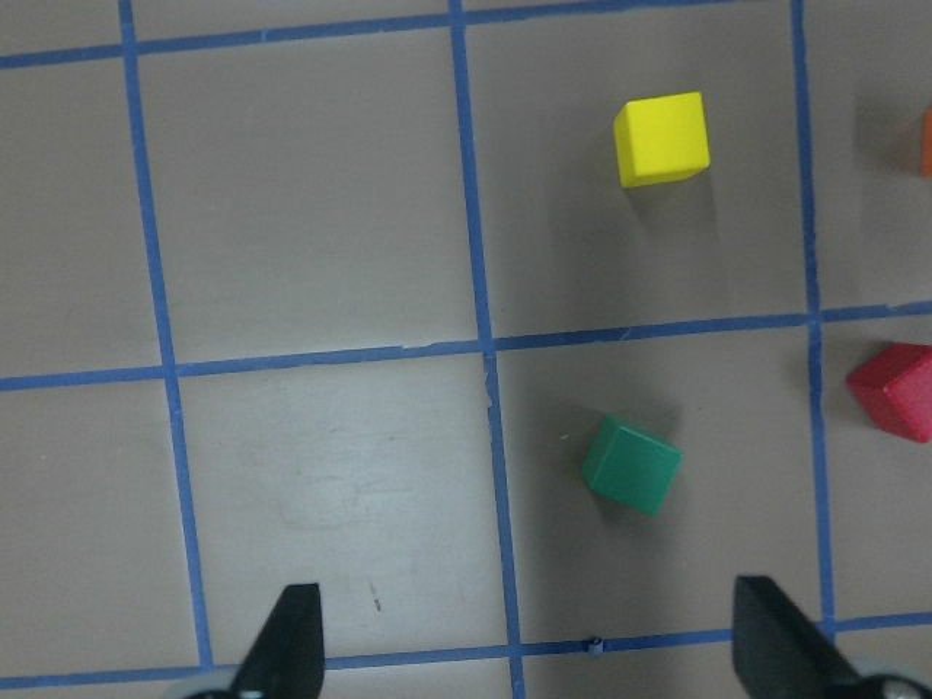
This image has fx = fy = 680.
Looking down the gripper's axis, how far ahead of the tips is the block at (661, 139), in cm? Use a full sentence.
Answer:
The approach depth from the fingertips to the block at (661, 139) is about 30.0 cm.
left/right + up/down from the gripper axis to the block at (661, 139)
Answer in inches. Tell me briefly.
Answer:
Go 4.3 in to the right and 6.4 in up.
